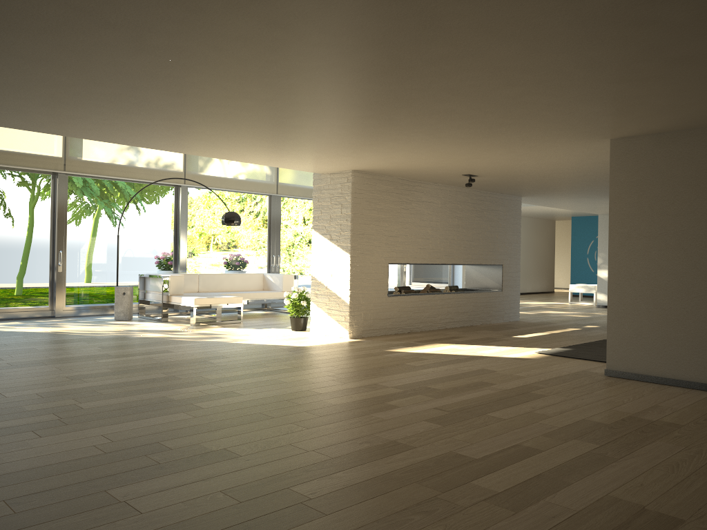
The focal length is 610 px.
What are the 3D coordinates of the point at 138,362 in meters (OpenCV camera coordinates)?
(-1.85, 0.91, 5.27)

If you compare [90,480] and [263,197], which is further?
[263,197]

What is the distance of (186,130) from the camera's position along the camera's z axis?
4996 mm

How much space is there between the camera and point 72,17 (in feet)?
8.73

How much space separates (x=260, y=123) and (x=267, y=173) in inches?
258

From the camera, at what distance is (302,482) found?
8.27ft

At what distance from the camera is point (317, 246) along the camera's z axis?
24.5ft

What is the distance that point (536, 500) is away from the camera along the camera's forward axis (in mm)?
2377

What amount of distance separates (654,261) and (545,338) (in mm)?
2836

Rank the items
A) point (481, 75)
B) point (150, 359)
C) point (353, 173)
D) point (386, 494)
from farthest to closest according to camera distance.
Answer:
point (353, 173)
point (150, 359)
point (481, 75)
point (386, 494)

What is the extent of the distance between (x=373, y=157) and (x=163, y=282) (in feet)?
12.8

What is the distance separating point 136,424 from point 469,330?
5.50m

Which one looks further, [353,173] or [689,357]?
[353,173]

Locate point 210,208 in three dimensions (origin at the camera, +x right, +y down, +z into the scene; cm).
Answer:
(-243, -82, 1042)

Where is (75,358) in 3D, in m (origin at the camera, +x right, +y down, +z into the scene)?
(-2.46, 0.90, 5.42)

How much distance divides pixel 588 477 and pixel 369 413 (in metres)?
1.39

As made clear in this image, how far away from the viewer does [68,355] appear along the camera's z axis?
18.2 feet

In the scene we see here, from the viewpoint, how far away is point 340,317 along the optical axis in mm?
7152

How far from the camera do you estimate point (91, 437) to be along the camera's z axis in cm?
308

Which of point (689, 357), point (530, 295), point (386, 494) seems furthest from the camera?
point (530, 295)

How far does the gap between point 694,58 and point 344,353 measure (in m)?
3.93

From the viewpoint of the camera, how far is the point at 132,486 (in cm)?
244

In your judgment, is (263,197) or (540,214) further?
(540,214)
